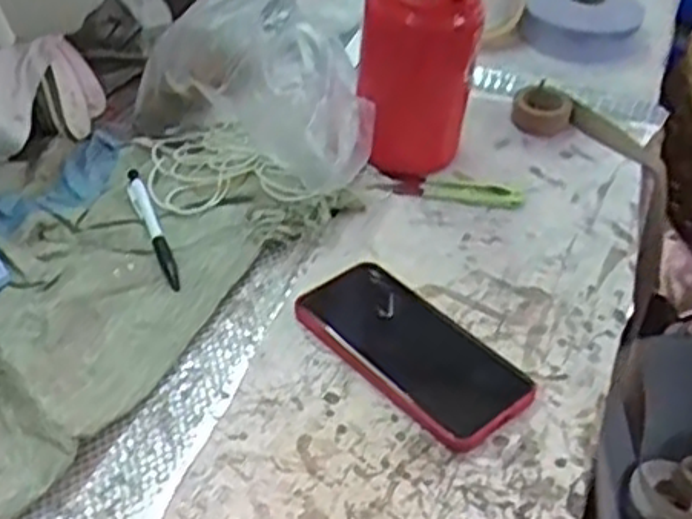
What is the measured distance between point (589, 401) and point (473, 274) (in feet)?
0.46

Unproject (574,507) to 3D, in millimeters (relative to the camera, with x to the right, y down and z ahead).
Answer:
(130, 141, 533)

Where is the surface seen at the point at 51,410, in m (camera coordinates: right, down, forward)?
(-0.176, 0.090, 0.552)

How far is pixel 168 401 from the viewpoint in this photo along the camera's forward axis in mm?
590

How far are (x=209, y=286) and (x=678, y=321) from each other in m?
0.78

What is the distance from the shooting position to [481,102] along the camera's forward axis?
2.993 feet

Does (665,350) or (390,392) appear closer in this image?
(390,392)

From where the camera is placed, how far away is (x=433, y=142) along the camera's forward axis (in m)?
0.81

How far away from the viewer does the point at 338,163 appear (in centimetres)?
71.5

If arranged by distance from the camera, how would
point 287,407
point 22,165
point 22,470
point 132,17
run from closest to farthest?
point 22,470
point 287,407
point 22,165
point 132,17

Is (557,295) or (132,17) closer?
(557,295)

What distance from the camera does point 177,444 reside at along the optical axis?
56.4 centimetres

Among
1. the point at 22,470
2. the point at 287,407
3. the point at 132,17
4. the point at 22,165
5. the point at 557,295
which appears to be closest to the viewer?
the point at 22,470

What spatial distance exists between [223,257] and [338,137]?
5.23 inches

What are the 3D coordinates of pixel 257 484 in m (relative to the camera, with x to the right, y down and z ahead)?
(-0.052, 0.132, 0.543)

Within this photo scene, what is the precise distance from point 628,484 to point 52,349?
63.7cm

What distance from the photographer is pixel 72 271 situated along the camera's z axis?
65.5 cm

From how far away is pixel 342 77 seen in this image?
32.02 inches

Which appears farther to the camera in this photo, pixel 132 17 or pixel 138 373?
pixel 132 17

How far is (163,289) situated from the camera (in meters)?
0.66

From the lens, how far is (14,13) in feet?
2.38

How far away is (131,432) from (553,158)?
17.70 inches

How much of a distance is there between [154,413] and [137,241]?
0.530 feet
